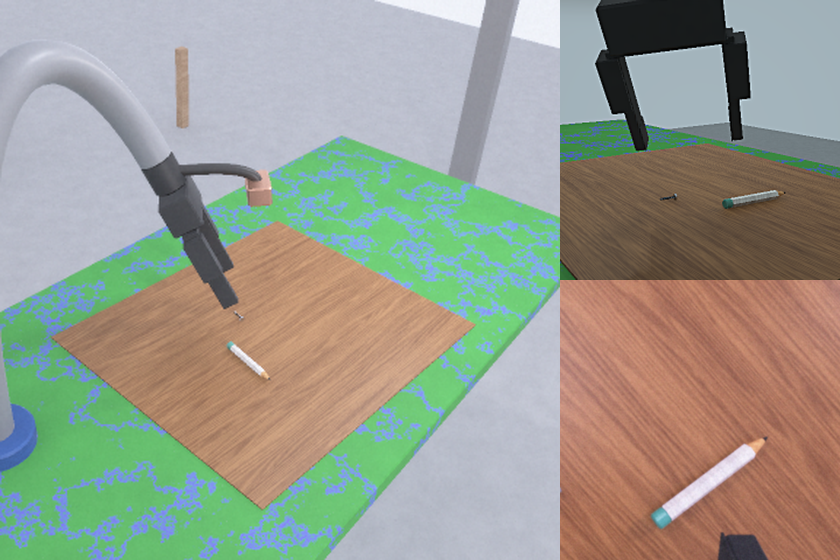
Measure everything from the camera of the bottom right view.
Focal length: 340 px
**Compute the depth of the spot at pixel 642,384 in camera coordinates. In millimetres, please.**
It's 212 millimetres away.

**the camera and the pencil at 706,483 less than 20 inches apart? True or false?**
true

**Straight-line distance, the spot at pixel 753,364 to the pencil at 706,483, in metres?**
About 0.085 metres, straight-line.

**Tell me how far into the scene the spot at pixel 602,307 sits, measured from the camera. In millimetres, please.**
208 millimetres.

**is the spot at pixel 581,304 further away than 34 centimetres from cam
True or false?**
false

